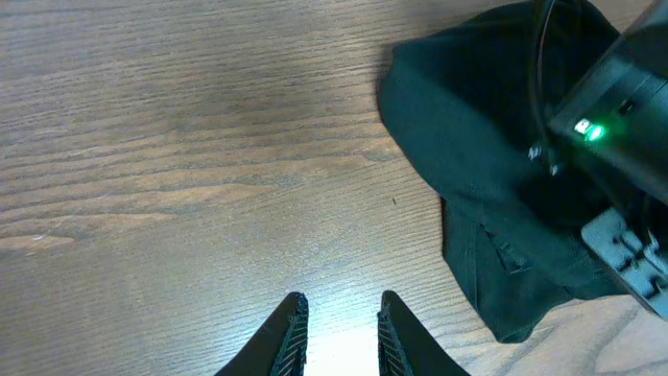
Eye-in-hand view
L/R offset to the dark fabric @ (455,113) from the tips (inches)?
4.0 right
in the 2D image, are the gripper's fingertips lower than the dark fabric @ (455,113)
yes
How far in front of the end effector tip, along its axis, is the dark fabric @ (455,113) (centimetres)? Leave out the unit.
22.1
